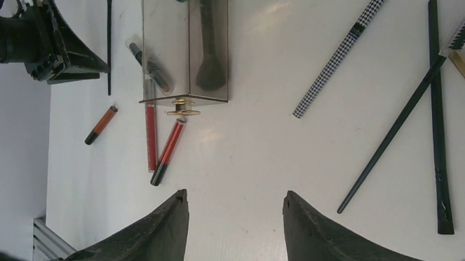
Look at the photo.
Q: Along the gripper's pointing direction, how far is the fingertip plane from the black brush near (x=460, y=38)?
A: 113 mm
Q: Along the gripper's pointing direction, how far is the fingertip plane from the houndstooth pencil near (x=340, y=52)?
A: 158 mm
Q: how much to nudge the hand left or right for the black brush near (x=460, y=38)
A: 153 mm right
